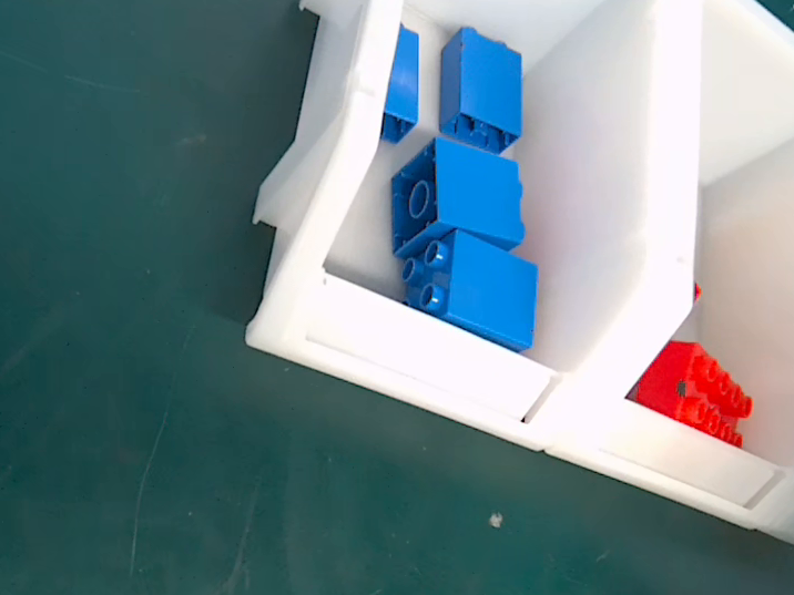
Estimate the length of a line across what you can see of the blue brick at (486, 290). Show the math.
Real span ≈ 4.9 cm
Opposite edges: (412, 257), (534, 312)
Apparent span = √((534 - 412)² + (312 - 257)²) = 134 px
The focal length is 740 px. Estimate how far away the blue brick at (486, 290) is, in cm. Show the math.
Distance = focal length · real span / apparent span = 740 · 4.9 / 134 = 27.1 cm
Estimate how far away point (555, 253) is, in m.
0.281
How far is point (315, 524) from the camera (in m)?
0.256
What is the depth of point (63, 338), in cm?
23.0
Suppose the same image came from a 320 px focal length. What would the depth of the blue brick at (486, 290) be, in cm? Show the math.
Distance = focal length · real span / apparent span = 320 · 4.9 / 134 = 11.7 cm
